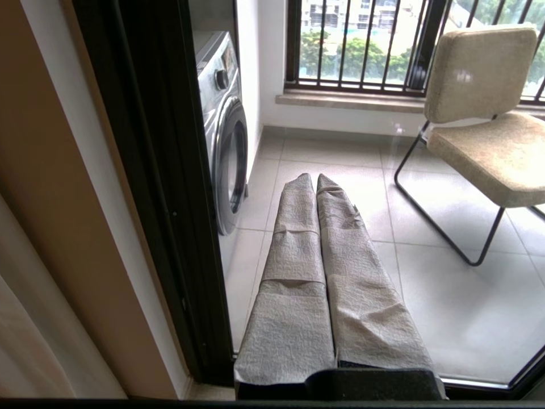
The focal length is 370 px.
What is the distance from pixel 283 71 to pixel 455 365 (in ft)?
5.256

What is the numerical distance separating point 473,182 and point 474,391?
2.443ft

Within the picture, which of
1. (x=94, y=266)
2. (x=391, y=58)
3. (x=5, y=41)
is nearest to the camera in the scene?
(x=5, y=41)

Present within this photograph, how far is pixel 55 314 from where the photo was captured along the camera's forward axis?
0.689m

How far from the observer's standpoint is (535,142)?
1.551 meters

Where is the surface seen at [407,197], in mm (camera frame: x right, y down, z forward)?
(675, -29, 1831)

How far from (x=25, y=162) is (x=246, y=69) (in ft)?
4.085

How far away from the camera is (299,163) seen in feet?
6.666

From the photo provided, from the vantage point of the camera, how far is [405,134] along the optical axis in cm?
215.4

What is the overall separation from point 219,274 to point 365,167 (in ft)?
4.421

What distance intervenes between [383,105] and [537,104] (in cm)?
85.6

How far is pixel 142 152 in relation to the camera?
598 millimetres

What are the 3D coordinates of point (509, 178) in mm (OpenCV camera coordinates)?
(863, -93, 1322)

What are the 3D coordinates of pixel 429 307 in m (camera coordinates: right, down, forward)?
(0.598, 0.395, 1.387)

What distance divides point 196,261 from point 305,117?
1.522 m

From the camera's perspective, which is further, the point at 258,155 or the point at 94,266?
the point at 258,155

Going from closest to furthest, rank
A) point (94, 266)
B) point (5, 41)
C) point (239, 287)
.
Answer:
point (5, 41) → point (94, 266) → point (239, 287)

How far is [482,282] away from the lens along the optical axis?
146.5 centimetres

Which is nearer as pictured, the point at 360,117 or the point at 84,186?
the point at 84,186

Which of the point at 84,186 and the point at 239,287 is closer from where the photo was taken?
the point at 84,186

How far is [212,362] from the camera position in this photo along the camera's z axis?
3.702 feet

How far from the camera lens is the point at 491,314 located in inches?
53.54

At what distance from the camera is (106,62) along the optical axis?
0.499 m
